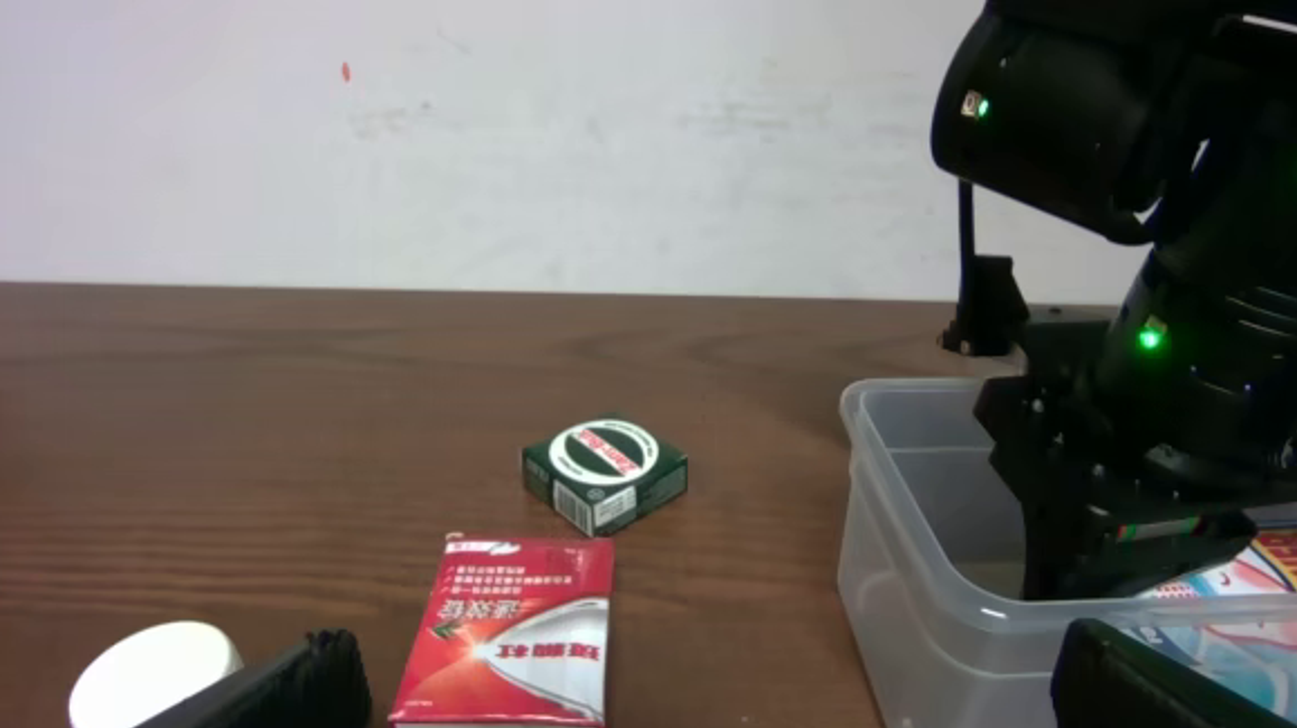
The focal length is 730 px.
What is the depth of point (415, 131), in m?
0.545
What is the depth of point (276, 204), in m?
0.567
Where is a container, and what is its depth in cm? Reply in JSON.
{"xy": [959, 646], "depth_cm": 22.8}
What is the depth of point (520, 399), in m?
0.467
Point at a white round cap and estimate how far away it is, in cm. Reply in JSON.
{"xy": [178, 657], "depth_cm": 16.5}
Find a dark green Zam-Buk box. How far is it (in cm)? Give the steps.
Pixel: (605, 471)
Edge pixels: (547, 501), (663, 443)
Span in pixels = √((663 - 547)² + (501 - 443)²) = 130 px
Actual span ≈ 6.6 cm
Depth = focal length · actual span / span in pixels = 730 · 6.6 / 130 = 37.1 cm
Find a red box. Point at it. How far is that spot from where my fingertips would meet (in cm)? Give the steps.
Where the fingertips would meet: pixel (688, 662), depth ≈ 9.5 cm
Red box: pixel (500, 691), depth ≈ 24.8 cm
Forward = object depth - fingertip depth = 24.8 - 9.5 = 15.3 cm
Right of the fingertips ≈ -6.6 cm
Down from the fingertips ≈ 6.4 cm
Distance = √(forward² + right² + down²) = √(15.3² + (-6.6)² + 6.4²) = 17.8 cm
